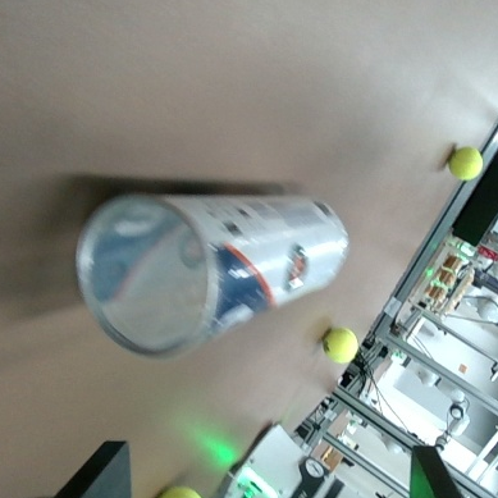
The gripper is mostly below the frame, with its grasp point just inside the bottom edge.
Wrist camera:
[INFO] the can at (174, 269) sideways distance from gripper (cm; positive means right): -4.8
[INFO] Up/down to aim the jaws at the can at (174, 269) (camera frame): up
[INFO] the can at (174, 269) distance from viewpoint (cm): 22.8
